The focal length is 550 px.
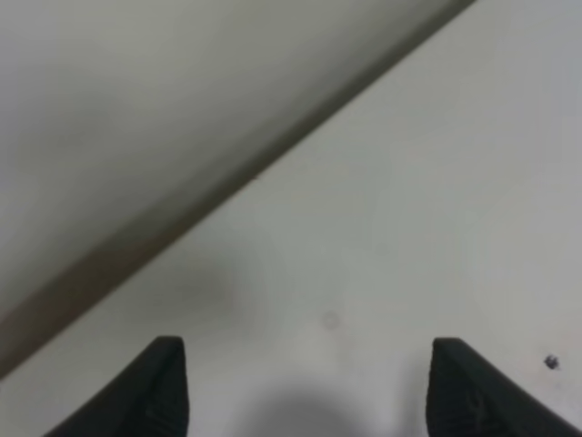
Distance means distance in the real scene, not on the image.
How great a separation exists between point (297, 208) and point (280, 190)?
18mm

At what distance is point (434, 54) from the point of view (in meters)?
0.436

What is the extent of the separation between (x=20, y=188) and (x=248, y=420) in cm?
17.5

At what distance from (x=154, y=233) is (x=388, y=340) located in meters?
0.201

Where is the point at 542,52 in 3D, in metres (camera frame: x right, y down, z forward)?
(0.197, -0.135, 0.446)

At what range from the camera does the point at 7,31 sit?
22.7cm

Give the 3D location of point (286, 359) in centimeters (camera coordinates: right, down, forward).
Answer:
(-0.5, 8.1, 32.6)

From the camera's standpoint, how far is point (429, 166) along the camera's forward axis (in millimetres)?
392

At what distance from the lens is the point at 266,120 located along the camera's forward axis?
0.443 m

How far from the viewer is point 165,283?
0.340 metres

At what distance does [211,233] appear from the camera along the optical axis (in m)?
0.356

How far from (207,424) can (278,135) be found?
0.247 m

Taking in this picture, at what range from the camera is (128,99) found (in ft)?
1.004

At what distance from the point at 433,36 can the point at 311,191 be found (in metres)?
0.175

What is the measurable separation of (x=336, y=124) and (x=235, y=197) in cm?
9.4

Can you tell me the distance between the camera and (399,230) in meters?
0.368

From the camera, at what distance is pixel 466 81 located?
0.427 metres

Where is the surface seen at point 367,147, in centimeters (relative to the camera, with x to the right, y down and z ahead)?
(5.1, -5.3, 39.4)
